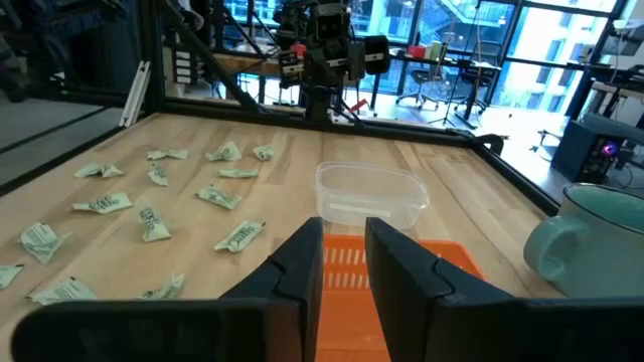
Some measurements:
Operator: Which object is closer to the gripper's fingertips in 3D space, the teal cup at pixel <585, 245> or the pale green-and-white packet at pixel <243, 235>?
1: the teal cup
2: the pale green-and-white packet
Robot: 2: the pale green-and-white packet
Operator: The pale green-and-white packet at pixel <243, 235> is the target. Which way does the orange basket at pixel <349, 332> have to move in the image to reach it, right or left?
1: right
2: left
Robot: 2: left
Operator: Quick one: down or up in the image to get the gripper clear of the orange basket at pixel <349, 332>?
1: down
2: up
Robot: 2: up
